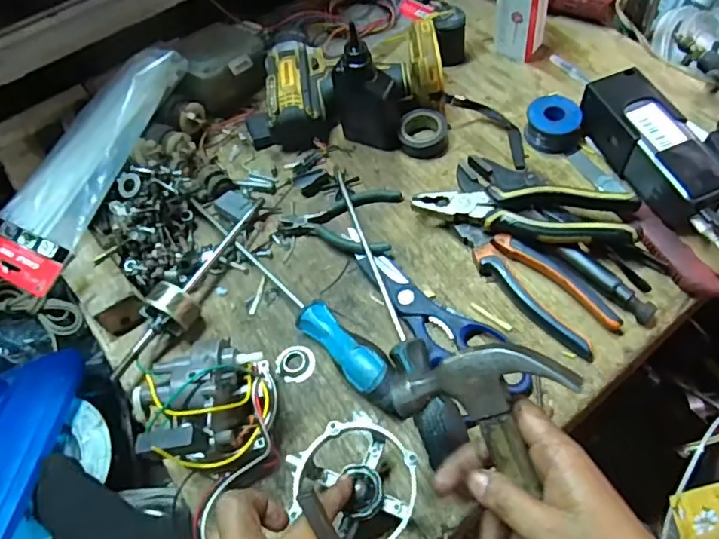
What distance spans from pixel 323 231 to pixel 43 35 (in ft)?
1.243

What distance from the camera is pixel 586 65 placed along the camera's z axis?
61.0 centimetres

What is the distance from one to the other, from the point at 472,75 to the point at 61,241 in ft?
1.487

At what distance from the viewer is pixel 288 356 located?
47.9 cm

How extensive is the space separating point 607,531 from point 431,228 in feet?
0.987

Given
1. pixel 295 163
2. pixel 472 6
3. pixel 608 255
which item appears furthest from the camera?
pixel 472 6

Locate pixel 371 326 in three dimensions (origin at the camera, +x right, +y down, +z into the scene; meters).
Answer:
(0.012, 0.048, 0.486)

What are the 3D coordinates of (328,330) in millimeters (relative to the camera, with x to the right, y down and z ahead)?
(-23, 48, 463)

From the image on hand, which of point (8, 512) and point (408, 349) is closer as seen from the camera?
point (408, 349)

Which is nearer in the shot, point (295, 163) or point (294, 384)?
point (294, 384)

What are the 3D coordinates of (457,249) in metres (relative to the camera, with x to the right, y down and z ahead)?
(0.093, -0.019, 0.514)

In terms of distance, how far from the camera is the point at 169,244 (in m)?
0.535

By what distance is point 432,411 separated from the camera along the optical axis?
0.402 meters

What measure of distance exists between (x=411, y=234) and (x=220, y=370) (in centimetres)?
22.1

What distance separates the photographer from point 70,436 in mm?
676

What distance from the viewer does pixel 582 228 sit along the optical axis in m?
0.463

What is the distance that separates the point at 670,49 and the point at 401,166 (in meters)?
0.401

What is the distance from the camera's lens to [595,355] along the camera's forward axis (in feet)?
1.471

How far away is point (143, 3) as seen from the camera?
0.646 meters

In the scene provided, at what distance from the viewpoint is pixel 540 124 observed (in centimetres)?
54.0

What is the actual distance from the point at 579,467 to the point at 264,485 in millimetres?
231

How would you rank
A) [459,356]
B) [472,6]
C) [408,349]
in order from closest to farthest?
[459,356]
[408,349]
[472,6]

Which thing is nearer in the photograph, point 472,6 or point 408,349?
point 408,349
